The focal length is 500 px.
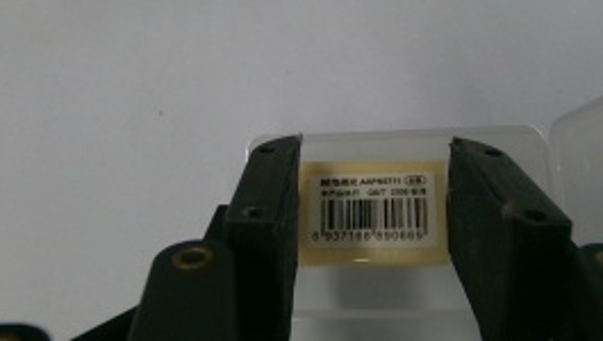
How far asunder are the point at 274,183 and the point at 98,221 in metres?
0.089

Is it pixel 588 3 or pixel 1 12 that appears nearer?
pixel 588 3

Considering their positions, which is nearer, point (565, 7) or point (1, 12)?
point (565, 7)

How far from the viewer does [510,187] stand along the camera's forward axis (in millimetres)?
73

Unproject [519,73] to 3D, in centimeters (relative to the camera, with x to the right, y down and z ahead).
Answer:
(6.4, -2.8, 14.0)

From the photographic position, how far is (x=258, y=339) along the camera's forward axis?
7.2 centimetres

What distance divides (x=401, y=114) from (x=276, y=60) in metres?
0.043

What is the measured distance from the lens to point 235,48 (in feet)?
0.518

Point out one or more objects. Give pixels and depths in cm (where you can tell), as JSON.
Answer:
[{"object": "clear plastic case", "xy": [378, 142]}, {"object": "cream barcode label", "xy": [374, 214], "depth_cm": 9.1}]

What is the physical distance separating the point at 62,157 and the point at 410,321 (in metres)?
0.114

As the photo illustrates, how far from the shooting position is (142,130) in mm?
155

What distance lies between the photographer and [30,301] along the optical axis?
146mm

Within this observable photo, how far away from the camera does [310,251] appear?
0.093 metres

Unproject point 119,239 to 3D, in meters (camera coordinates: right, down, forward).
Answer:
(-0.052, 0.020, 0.146)

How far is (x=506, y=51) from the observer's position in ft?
0.467

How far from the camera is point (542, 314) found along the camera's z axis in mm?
66
